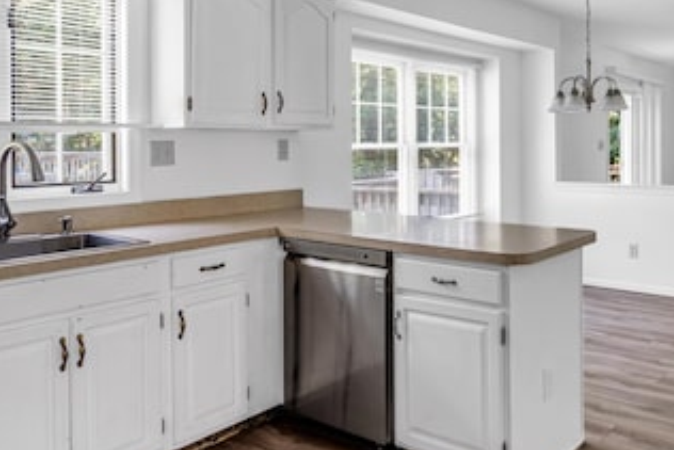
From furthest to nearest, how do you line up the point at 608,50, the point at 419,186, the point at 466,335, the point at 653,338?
1. the point at 608,50
2. the point at 419,186
3. the point at 653,338
4. the point at 466,335

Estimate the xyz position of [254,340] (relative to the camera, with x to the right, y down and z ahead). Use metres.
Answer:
(-0.33, 0.49, 3.15)

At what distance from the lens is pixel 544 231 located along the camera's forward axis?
2755 mm

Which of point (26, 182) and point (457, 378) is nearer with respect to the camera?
point (457, 378)

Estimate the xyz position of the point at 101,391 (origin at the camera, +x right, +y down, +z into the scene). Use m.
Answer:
(-0.80, 0.57, 2.69)

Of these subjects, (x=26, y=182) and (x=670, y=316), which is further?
(x=670, y=316)

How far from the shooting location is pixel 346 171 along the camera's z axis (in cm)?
431

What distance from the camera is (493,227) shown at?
2884 millimetres

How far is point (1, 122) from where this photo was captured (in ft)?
9.56

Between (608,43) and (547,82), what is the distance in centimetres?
164

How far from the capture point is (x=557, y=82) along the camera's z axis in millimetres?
5767

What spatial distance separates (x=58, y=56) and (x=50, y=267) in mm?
1101

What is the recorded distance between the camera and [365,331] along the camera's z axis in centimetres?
285

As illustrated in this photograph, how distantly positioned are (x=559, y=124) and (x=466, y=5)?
6.48 ft

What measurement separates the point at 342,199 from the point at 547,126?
251 cm

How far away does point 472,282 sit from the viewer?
2.46 meters

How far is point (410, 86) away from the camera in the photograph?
5008mm

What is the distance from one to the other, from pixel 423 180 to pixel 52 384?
10.7ft

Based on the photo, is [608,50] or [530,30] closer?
[530,30]

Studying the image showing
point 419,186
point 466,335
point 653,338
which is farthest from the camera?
point 419,186

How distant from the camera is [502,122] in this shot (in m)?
5.74

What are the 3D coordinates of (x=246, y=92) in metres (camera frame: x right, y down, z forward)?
(-0.42, -0.65, 3.35)

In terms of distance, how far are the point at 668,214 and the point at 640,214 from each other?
0.79 ft
